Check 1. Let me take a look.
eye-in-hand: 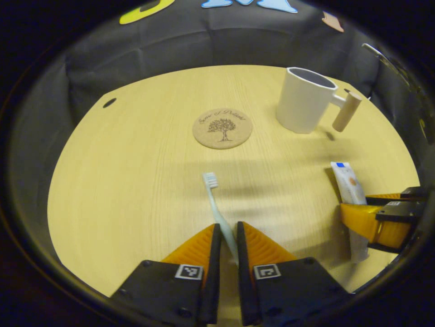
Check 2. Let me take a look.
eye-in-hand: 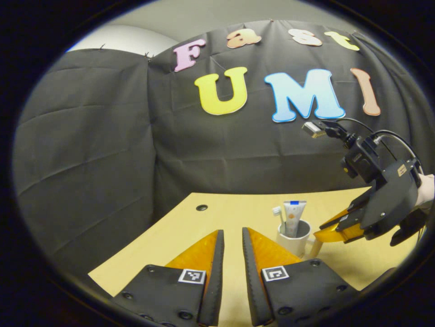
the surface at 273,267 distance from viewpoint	0.06 m.
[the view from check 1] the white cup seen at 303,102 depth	0.17 m.
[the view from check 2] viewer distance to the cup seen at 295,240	0.26 m.
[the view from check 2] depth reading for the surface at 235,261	0.34 m.
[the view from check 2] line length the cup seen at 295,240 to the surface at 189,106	0.94 m.
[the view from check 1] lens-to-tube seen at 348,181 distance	0.14 m.
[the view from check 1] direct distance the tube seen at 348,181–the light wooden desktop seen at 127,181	0.34 m.
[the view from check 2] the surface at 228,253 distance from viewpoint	0.38 m.
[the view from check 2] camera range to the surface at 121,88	0.75 m.
